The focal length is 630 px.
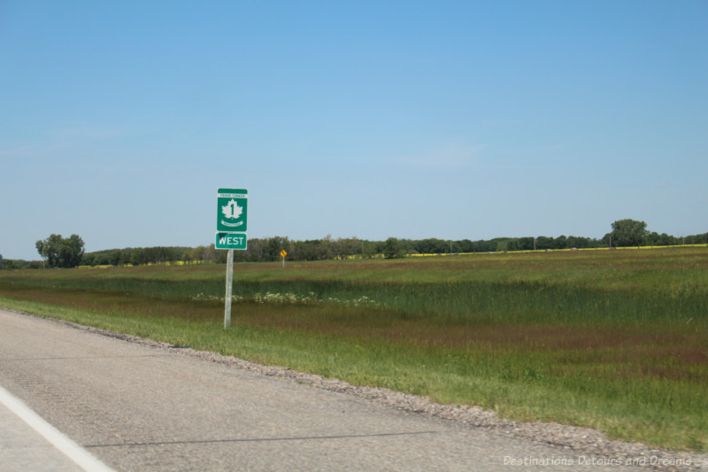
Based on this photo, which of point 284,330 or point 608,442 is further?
point 284,330

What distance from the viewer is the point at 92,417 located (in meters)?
7.36

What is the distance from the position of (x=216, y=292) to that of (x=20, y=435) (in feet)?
128

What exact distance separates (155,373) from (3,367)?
3062mm

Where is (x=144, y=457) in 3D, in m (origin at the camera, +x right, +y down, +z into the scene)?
(-1.92, 2.03, 5.78)

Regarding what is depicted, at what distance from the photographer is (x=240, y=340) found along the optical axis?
55.5ft

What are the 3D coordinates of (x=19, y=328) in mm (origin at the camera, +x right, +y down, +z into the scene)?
(-10516, 2890, 19766)

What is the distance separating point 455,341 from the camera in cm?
1908

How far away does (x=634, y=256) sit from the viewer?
233 ft

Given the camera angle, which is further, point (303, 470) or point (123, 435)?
point (123, 435)

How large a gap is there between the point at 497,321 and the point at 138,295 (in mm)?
31380

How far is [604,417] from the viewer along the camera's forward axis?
7520mm

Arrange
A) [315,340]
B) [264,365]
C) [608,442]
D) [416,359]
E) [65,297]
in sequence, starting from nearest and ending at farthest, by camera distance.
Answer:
[608,442], [264,365], [416,359], [315,340], [65,297]

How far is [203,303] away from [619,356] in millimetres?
26627

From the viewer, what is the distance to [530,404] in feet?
27.4

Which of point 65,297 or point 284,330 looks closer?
point 284,330

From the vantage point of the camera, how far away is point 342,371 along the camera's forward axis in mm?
11289

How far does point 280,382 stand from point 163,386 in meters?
1.79

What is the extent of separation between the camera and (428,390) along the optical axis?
932 centimetres

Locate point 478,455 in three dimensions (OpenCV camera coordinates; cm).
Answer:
(114, 201, 578)

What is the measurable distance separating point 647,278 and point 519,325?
21124 mm

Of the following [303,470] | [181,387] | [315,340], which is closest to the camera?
[303,470]

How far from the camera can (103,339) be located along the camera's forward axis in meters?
16.4
